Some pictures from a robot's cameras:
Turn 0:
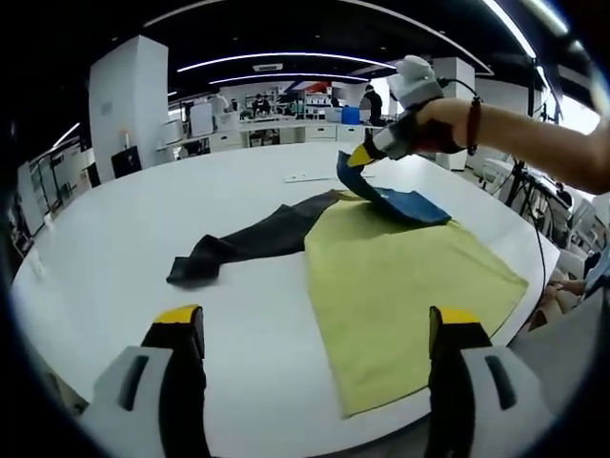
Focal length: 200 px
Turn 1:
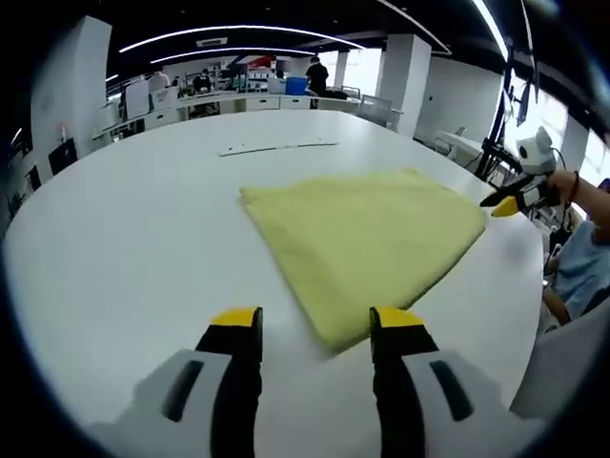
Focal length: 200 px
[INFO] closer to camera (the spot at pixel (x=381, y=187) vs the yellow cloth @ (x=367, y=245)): yellow cloth @ (x=367, y=245)
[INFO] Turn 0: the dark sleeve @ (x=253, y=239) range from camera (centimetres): 32
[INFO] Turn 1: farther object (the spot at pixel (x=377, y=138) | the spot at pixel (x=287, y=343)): spot at pixel (x=377, y=138)
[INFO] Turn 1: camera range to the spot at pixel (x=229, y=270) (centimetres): 17
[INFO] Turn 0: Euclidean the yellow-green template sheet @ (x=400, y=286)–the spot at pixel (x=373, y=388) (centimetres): 14
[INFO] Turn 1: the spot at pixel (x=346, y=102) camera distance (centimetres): 270
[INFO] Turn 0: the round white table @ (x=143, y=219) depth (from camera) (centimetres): 39
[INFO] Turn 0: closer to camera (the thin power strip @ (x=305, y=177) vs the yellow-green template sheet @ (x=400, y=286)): yellow-green template sheet
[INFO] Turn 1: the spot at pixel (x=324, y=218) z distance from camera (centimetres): 23
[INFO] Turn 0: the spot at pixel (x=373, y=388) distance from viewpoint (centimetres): 14
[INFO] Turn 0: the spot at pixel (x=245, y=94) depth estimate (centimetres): 531
